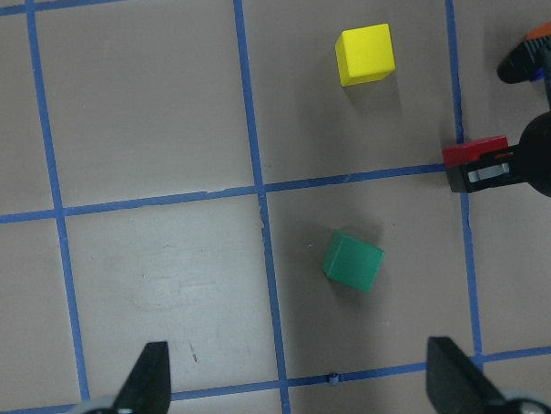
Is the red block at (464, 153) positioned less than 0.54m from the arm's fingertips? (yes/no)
yes
